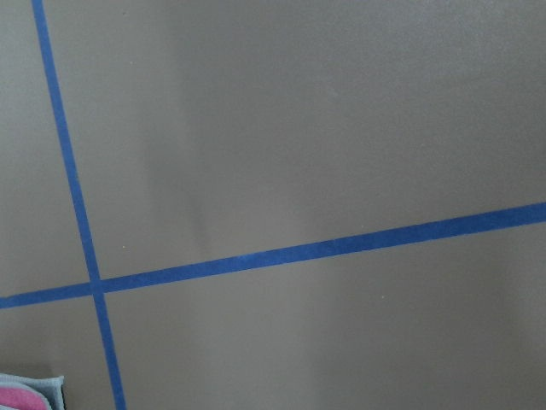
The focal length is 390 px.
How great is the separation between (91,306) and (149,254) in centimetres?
6.7

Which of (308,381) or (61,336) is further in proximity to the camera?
(61,336)

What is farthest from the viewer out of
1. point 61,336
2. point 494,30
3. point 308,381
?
point 61,336

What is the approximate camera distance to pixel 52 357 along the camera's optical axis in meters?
0.315

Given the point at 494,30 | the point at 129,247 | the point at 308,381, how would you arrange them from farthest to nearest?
the point at 129,247 → the point at 308,381 → the point at 494,30

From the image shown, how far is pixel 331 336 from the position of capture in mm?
245

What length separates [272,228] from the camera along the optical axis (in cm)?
25.4

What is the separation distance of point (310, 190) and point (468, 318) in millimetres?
116

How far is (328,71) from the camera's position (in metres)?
0.238

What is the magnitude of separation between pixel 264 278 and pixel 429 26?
17.8 centimetres

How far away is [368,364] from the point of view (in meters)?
0.239

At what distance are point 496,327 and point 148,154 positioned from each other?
244mm

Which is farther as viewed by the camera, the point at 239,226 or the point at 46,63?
the point at 46,63

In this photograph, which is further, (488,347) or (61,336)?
(61,336)

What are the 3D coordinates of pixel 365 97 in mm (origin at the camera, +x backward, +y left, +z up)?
(-232, -55, 62)

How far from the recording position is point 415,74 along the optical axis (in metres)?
0.223

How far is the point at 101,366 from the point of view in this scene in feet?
0.984

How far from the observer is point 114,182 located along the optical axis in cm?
28.9

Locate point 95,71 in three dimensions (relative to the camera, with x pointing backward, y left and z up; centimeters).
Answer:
(-29.0, 13.1, 9.7)

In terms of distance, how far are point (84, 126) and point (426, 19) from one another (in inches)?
9.60

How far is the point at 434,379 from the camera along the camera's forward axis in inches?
8.97

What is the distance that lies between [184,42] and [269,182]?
4.42 inches

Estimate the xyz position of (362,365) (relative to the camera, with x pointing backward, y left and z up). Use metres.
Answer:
(-0.240, -0.054, -0.099)
